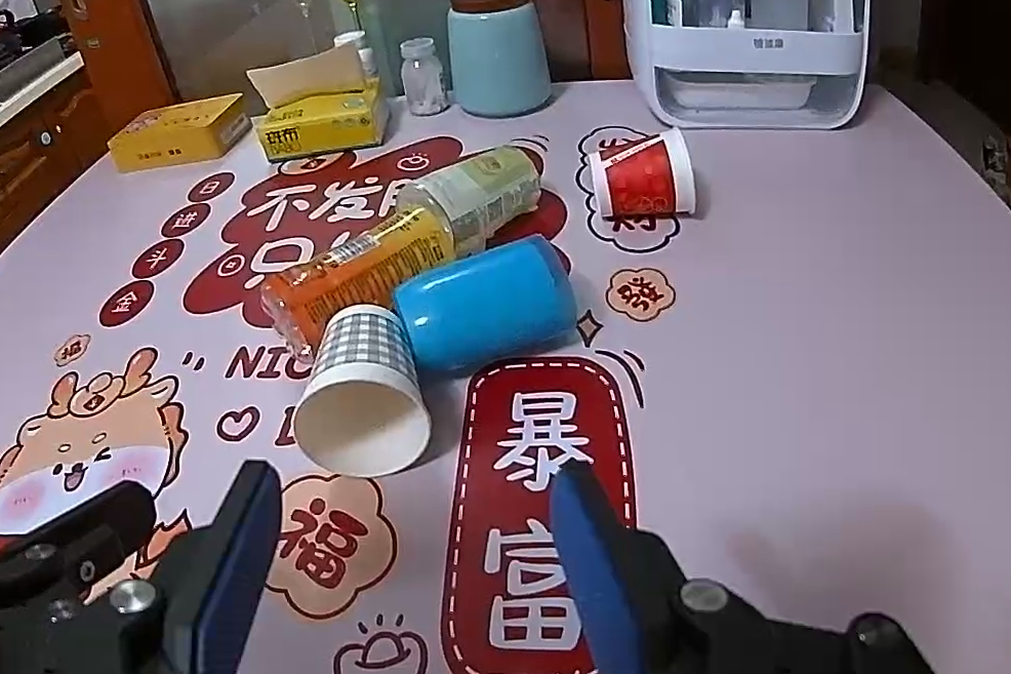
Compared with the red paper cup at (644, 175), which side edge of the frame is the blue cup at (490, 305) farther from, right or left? Right.
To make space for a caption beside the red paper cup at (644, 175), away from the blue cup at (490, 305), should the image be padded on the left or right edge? Right.
